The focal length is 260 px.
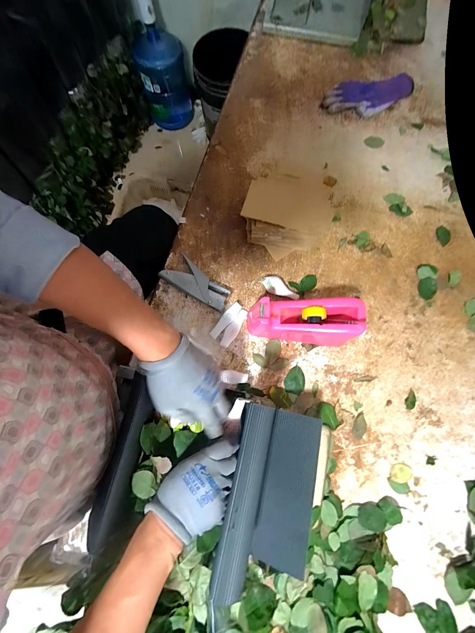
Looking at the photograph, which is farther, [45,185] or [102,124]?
[102,124]

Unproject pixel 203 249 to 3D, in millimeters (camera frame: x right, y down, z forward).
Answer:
(-76, -152, 578)

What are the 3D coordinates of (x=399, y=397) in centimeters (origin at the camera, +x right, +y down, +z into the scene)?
(32.0, 16.1, 50.8)

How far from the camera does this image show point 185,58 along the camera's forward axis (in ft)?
4.892

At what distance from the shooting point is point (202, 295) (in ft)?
1.771

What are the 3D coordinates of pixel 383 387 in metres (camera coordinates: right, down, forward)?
(0.292, 0.142, 0.514)

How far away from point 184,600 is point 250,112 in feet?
3.195

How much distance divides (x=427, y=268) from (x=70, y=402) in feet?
2.273

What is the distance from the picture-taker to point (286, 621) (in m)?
0.427

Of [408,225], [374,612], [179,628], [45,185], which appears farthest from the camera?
[45,185]

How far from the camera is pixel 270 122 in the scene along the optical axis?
2.150 ft

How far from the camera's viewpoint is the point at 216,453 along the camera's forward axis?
0.350m

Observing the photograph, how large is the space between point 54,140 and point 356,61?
1205mm

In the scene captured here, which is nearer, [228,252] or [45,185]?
[228,252]

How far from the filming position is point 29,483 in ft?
0.698

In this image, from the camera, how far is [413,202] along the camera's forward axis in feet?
1.982

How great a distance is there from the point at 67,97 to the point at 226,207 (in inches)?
42.43

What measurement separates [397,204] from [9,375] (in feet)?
2.431

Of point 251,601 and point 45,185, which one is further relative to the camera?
point 45,185

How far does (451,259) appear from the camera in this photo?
0.569 meters

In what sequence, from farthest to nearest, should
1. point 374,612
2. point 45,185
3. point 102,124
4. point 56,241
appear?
point 102,124
point 45,185
point 374,612
point 56,241

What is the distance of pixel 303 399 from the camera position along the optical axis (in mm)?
509

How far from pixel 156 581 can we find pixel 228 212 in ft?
2.066
